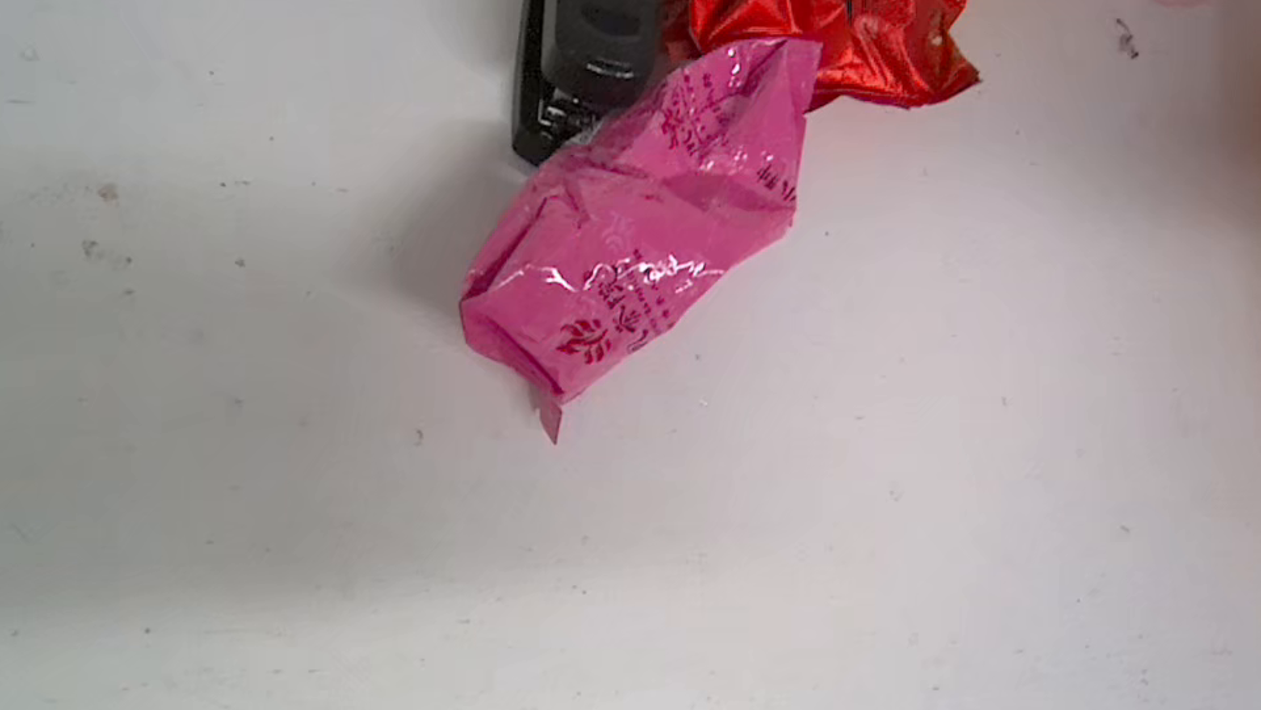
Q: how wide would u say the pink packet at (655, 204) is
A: About 5 cm.
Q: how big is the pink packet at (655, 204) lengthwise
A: About 12 cm.
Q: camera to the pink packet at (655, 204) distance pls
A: About 22 cm.
